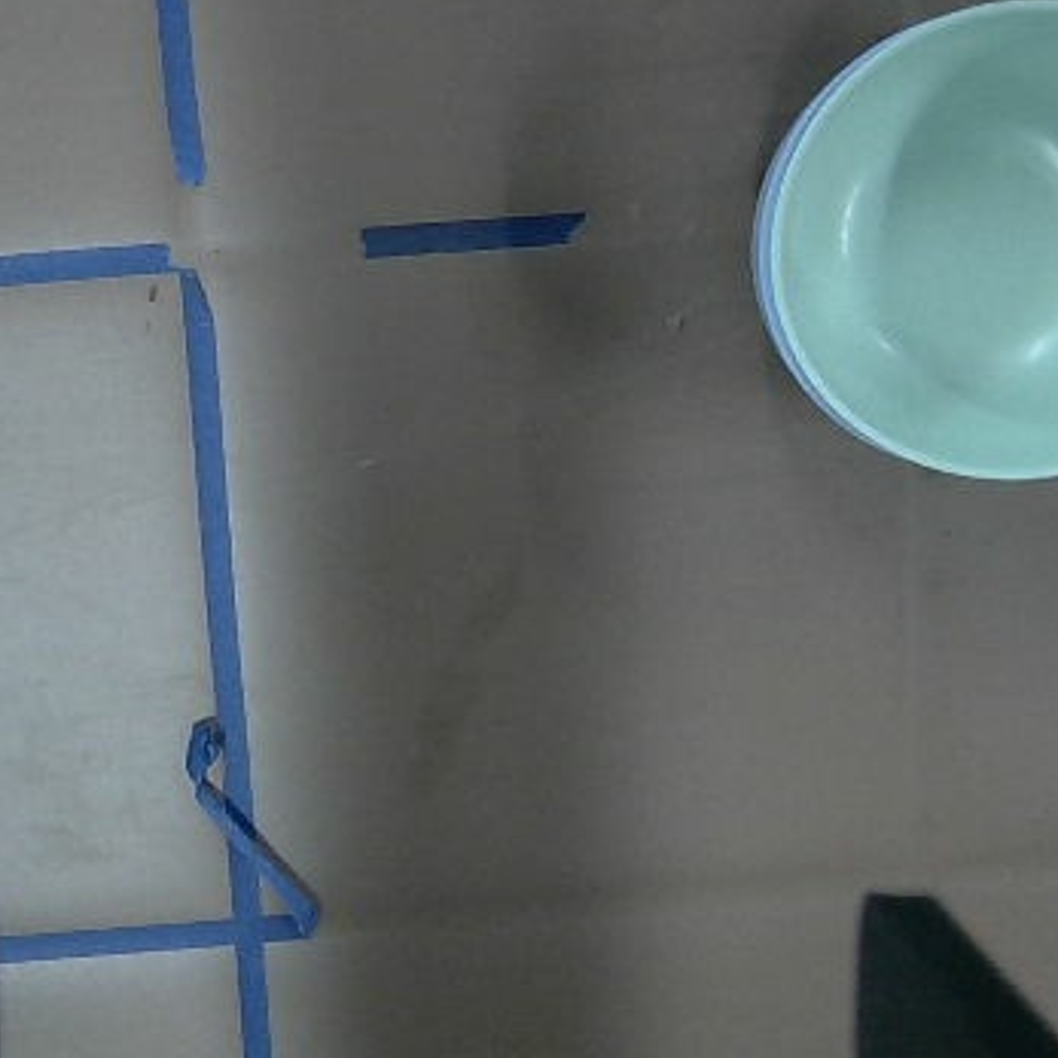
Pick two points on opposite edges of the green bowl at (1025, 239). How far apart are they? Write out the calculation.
True size ≈ 13.9 cm
Edge pixels: (1018, 1), (1018, 480)
Size in the image = 480 − 1 = 479 px
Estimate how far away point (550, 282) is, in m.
0.471
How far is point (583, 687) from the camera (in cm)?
49.0
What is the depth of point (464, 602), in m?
0.485
